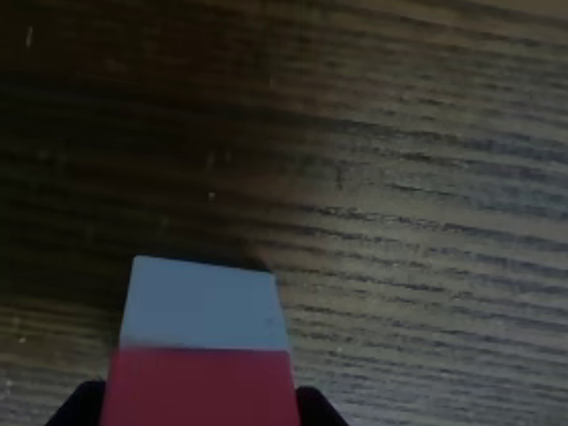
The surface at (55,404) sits thirteen centimetres from the camera.
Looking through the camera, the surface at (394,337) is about thirteen centimetres away.
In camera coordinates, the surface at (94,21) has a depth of ten centimetres.
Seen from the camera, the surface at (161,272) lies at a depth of eleven centimetres.
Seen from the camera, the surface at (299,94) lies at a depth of eleven centimetres.
